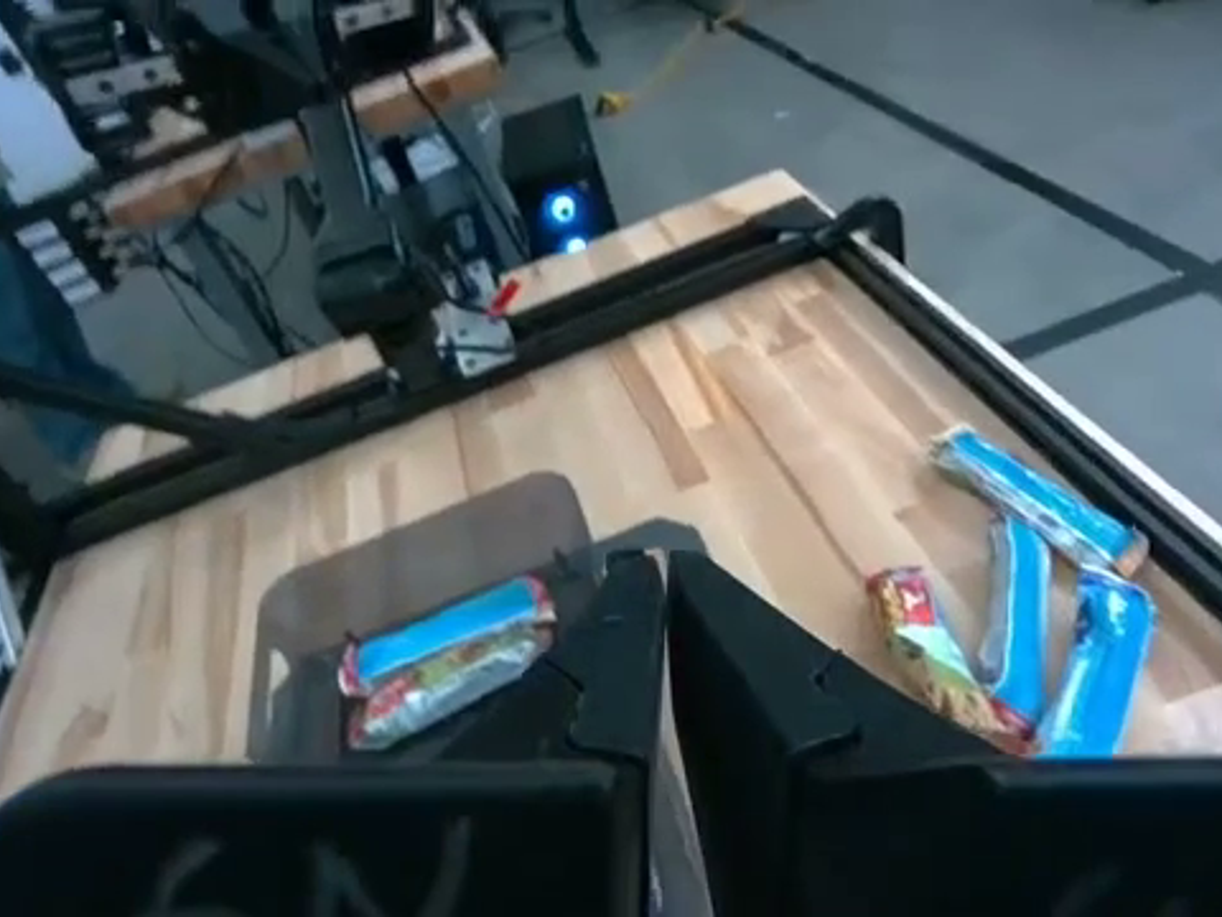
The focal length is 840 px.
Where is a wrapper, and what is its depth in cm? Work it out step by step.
Pixel: (1098, 543)
Edges: (934, 442), (1136, 565)
Apparent size = sqrt((1136 - 934)^2 + (565 - 442)^2) = 237 px
Actual size ≈ 12.6 cm
Depth = focal length * actual size / apparent size = 840 * 12.6 / 237 = 44.7 cm
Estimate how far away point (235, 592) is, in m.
0.619
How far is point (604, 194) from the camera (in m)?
2.010
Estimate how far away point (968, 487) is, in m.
0.490
